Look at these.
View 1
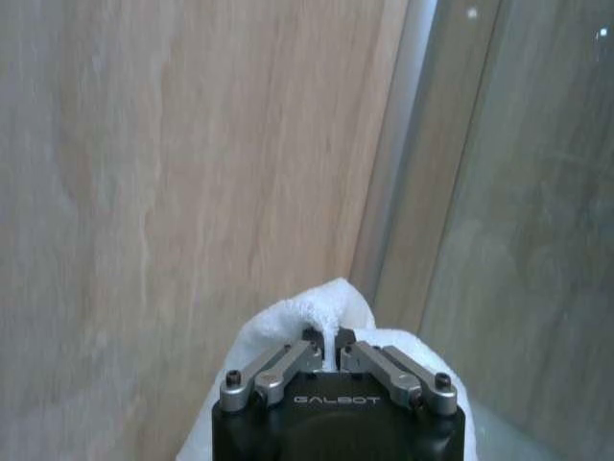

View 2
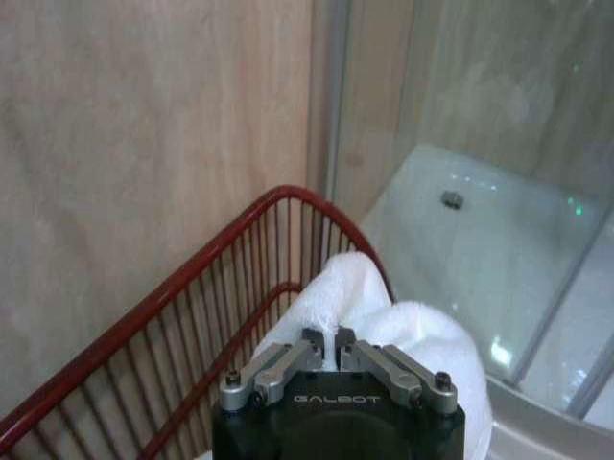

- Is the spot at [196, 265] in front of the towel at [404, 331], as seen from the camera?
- No
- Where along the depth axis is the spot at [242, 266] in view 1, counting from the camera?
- Approximately 344 mm.
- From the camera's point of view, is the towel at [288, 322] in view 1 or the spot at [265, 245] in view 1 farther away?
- Farther: the spot at [265, 245] in view 1
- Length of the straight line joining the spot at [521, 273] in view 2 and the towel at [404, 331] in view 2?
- 337 mm
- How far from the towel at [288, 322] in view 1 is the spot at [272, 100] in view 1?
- Close to 188 mm.
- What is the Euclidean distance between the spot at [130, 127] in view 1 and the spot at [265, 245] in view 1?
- I get 176 mm.
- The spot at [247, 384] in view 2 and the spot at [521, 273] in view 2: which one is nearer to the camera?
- The nearer one is the spot at [247, 384] in view 2.
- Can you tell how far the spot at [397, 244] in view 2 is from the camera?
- The camera is 526 mm from the spot at [397, 244] in view 2.
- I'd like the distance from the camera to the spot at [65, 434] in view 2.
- Somewhere near 279 mm.
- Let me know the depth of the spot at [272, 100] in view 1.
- Its depth is about 315 mm.
